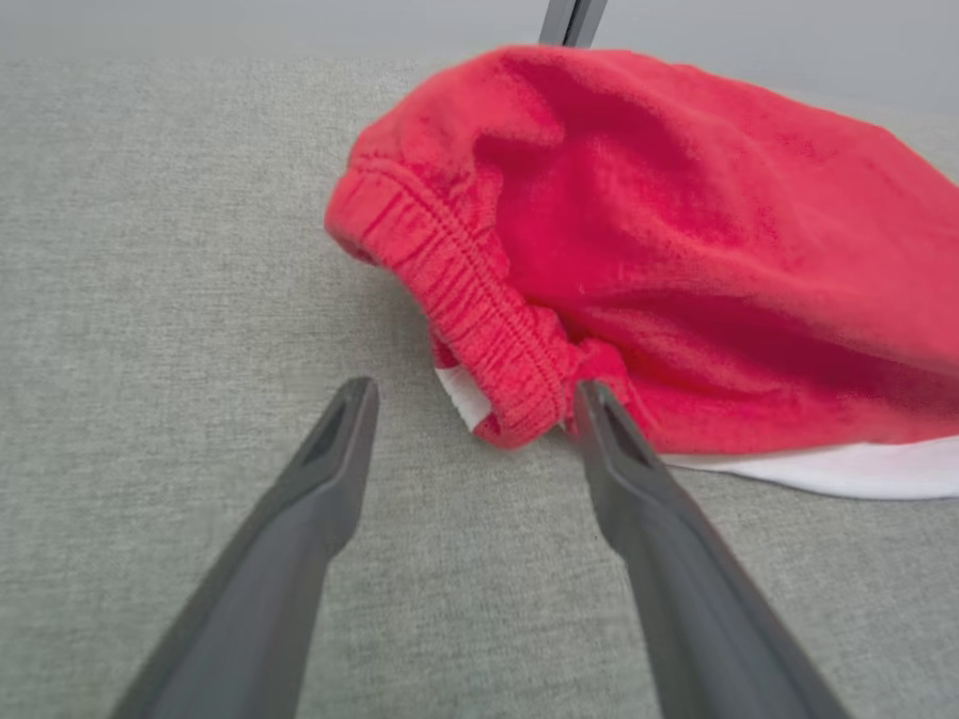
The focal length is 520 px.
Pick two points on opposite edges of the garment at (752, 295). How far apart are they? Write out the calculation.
Real size ≈ 12.2 cm
Edges: (745, 454), (763, 90)
Size in pixels = √((763 - 745)² + (454 - 90)²) = 364 px
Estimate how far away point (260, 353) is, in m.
0.149
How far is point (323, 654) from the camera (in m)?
0.114
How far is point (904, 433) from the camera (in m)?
0.177
